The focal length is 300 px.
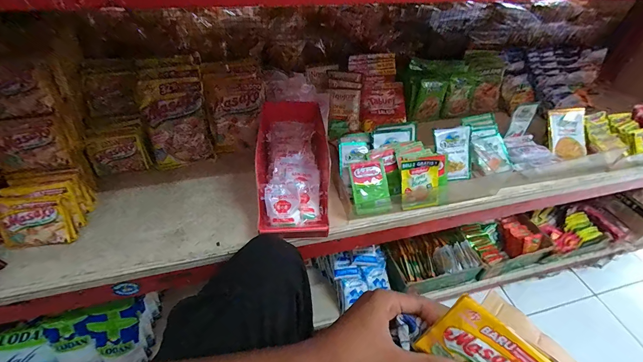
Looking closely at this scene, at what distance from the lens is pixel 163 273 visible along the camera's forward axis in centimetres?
44.8

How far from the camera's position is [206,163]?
61.2 cm

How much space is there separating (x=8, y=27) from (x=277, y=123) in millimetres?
411

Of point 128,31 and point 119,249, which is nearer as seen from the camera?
point 119,249

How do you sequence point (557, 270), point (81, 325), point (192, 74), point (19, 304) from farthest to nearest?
point (557, 270)
point (81, 325)
point (192, 74)
point (19, 304)

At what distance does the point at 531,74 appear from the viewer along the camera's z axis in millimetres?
813

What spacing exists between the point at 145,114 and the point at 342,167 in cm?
39.7

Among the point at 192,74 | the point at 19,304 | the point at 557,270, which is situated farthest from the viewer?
the point at 557,270

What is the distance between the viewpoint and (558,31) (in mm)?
883

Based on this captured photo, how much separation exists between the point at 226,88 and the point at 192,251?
34.3cm

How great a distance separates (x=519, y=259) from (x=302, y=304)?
82.1 centimetres

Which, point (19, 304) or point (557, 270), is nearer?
point (19, 304)

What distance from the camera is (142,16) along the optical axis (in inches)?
23.07

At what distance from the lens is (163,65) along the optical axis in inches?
23.10

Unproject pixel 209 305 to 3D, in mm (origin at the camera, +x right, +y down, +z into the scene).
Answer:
(-138, 153, 366)

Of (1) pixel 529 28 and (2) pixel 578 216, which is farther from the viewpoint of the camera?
(2) pixel 578 216

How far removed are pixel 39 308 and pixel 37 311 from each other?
0.01 metres

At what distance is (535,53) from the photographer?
845 millimetres

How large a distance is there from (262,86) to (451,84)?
1.486 ft

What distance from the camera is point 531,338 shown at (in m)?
0.61

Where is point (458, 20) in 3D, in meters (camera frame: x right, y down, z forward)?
(0.354, -0.416, 0.765)

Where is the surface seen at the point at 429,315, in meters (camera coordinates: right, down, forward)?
(0.108, 0.135, 0.295)

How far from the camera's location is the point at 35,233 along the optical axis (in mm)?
444
